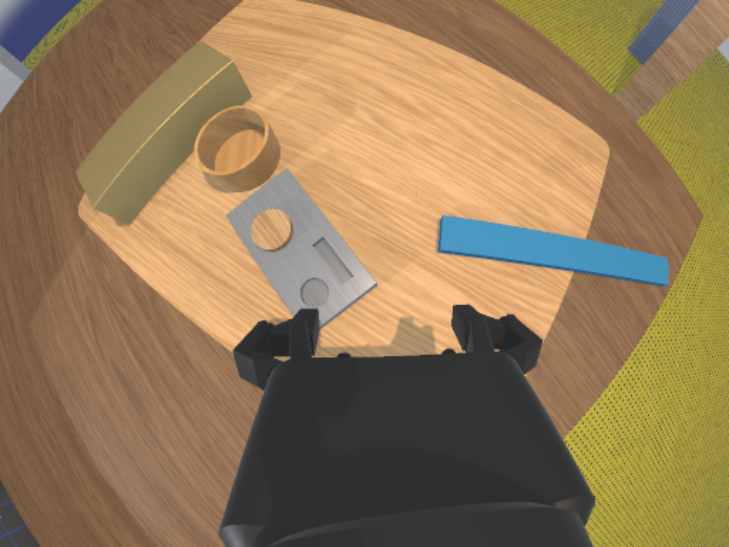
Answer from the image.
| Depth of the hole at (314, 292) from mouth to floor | 0.7 cm |
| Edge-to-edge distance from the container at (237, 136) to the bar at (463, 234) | 14.1 cm |
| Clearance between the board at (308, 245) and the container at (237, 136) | 1.2 cm |
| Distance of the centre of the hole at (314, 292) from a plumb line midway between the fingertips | 5.1 cm |
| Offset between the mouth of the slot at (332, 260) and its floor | 0.7 cm |
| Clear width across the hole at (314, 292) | 2.0 cm |
